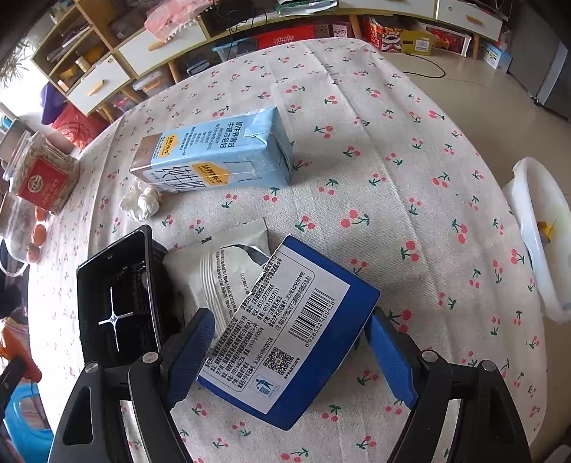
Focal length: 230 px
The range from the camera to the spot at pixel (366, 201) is 0.14 meters.
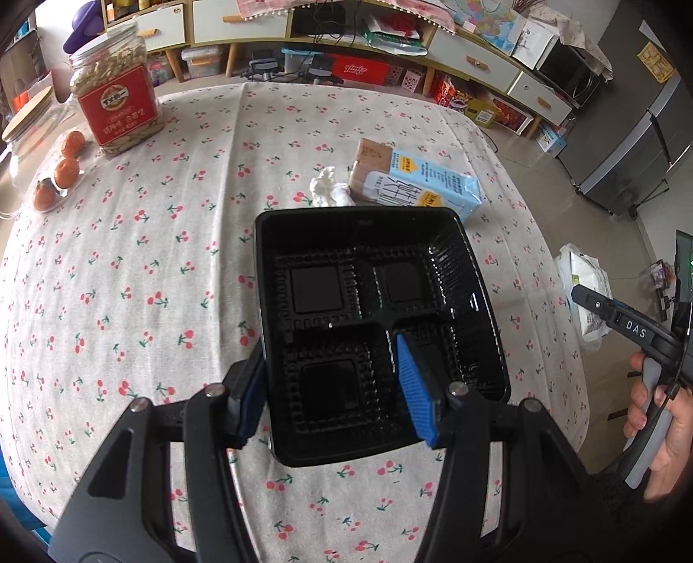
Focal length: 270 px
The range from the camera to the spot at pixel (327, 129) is 0.28 meters.
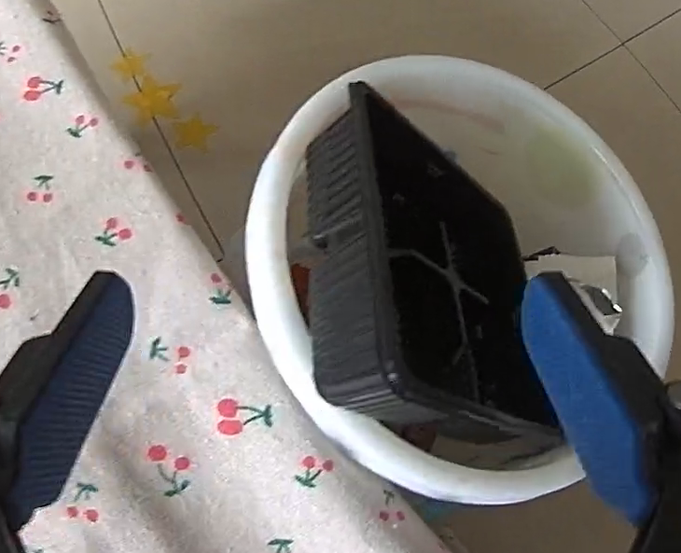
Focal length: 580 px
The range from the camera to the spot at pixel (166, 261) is 0.19 meters.
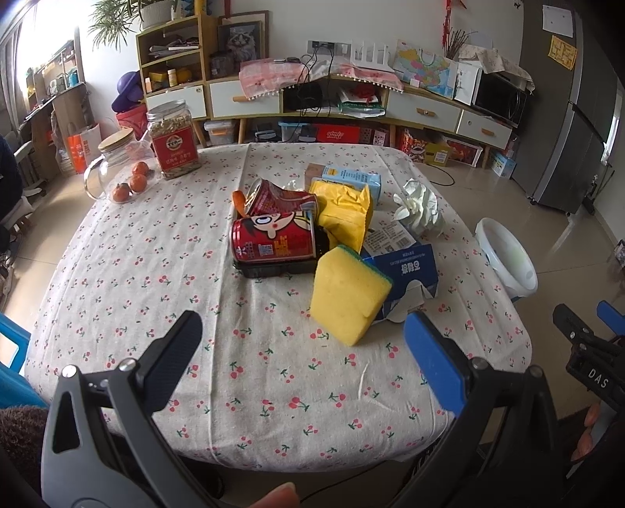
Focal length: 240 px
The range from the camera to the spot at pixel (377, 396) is 0.18 meters.
